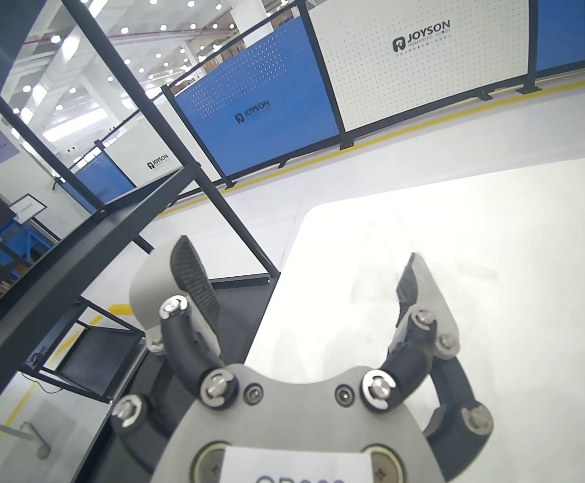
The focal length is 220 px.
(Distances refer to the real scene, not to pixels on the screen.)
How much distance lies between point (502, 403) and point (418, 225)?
0.603ft

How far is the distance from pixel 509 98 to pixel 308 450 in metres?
2.464

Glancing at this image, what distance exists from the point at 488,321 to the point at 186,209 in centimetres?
311.7

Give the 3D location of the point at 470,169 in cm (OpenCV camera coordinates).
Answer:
(94.6, -40.2, 117.2)

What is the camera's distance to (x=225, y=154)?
7.973 feet

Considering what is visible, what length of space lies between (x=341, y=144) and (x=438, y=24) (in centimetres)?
110.8

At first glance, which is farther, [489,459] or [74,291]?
[74,291]

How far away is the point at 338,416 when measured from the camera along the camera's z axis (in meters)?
0.053

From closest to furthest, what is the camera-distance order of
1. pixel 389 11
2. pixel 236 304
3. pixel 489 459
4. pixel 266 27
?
1. pixel 489 459
2. pixel 236 304
3. pixel 389 11
4. pixel 266 27

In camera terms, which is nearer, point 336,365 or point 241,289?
point 336,365

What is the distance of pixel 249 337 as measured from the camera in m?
0.508

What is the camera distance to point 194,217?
95.95 inches

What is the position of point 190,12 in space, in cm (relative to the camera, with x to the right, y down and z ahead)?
(-178.9, -374.2, 326.6)

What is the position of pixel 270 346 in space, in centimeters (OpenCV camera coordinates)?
(-3.0, 10.9, 22.5)

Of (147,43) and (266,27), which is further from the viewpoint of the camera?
(147,43)

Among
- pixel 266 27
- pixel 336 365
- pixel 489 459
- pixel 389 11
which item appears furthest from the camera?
pixel 266 27

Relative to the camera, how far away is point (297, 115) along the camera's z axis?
2046 millimetres

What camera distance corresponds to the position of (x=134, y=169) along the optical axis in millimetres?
2700

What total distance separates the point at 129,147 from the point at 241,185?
1433 millimetres

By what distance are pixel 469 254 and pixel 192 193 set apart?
324.2 centimetres

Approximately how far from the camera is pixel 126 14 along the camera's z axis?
3146mm

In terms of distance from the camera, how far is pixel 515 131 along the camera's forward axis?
48.21 inches

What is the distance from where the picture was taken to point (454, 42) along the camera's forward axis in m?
1.431
